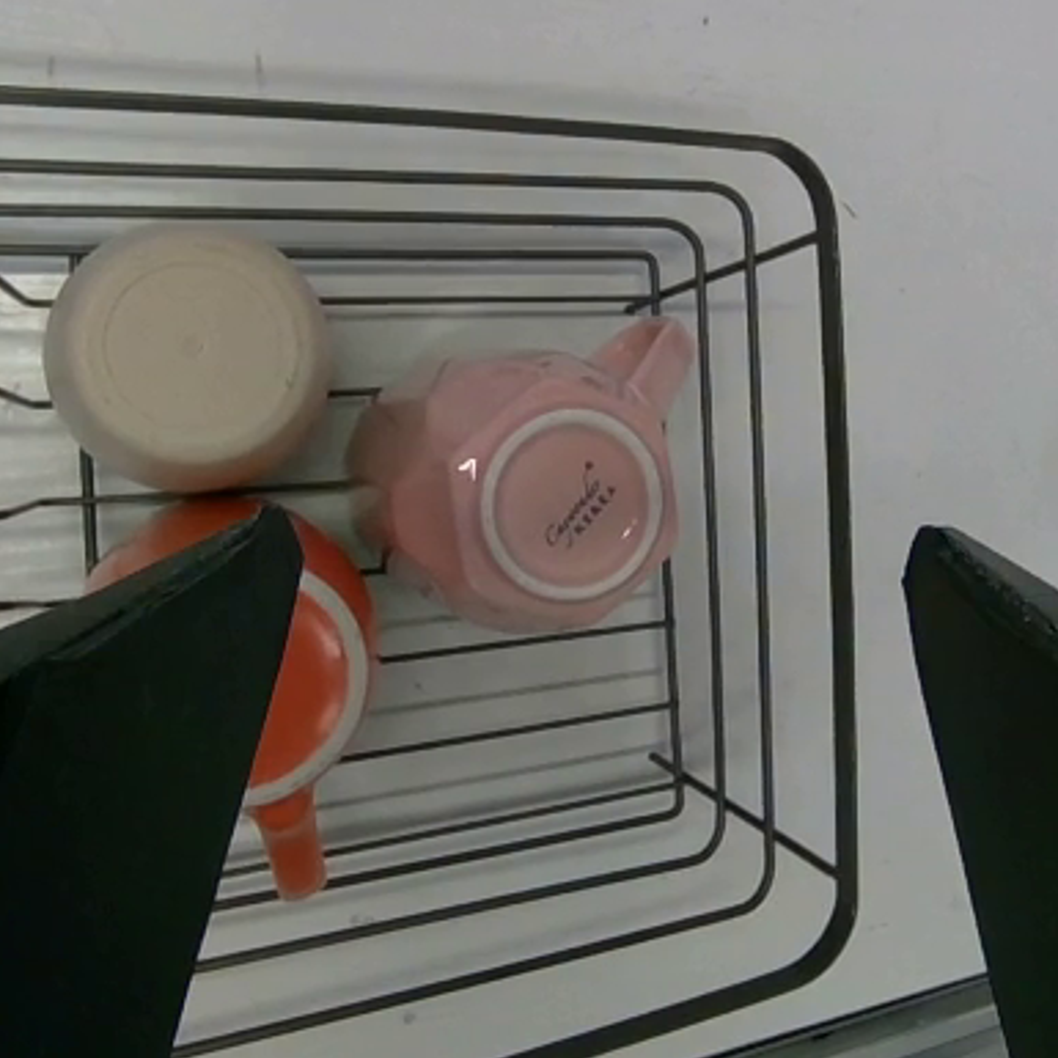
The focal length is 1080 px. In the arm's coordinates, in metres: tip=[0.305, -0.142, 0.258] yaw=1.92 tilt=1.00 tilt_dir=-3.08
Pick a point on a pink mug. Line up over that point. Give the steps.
Pink mug: pixel (515, 493)
Spot straight below the gripper: (405, 512)
Error right in the picture ~ 0.021 m
Error up in the picture ~ 0.006 m
Picture right, in the arm's axes = (cos(yaw), sin(yaw)) = (cos(1.92), sin(1.92)) = (-0.342, 0.940)
Picture up, in the arm's axes = (-sin(yaw), cos(yaw)) = (-0.940, -0.342)
Move = error right * picture right + error up * picture up = 0.021 * (-0.342, 0.940) + 0.006 * (-0.940, -0.342) = (-0.013, 0.018) m
Goal = tip + move = (0.305, -0.142) + (-0.013, 0.018) = (0.292, -0.124) m
Distance to move = sqrt((-0.013)**2 + 0.018**2) = 0.022 m
Already lined up (within 0.02 m)? 0.022 >= 0.02, so no
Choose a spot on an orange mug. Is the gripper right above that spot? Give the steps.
Orange mug: pixel (311, 713)
Spot straight below the gripper: (405, 512)
Error right in the picture ~ -0.023 m
Error up in the picture ~ -0.046 m
Picture right, in the arm's axes = (cos(yaw), sin(yaw)) = (cos(1.92), sin(1.92)) = (-0.342, 0.940)
Picture up, in the arm's axes = (-sin(yaw), cos(yaw)) = (-0.940, -0.342)
Move = error right * picture right + error up * picture up = -0.023 * (-0.342, 0.940) + (-0.046) * (-0.940, -0.342) = (0.051, -0.006) m
Goal = tip + move = (0.305, -0.142) + (0.051, -0.006) = (0.356, -0.148) m
Distance to move = sqrt(0.051**2 + (-0.006)**2) = 0.051 m
Lined up (within 0.02 m)? 0.051 >= 0.02, so no
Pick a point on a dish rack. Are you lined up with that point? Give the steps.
Dish rack: pixel (586, 828)
Spot straight below the gripper: (405, 512)
Error right in the picture ~ 0.093 m
Error up in the picture ~ -0.124 m
Picture right, in the arm's axes = (cos(yaw), sin(yaw)) = (cos(1.92), sin(1.92)) = (-0.342, 0.940)
Picture up, in the arm's axes = (-sin(yaw), cos(yaw)) = (-0.940, -0.342)
Move = error right * picture right + error up * picture up = 0.093 * (-0.342, 0.940) + (-0.124) * (-0.940, -0.342) = (0.085, 0.130) m
Goal = tip + move = (0.305, -0.142) + (0.085, 0.130) = (0.390, -0.012) m
Distance to move = sqrt(0.085**2 + 0.130**2) = 0.155 m
Lined up (within 0.02 m)? 0.155 >= 0.02, so no
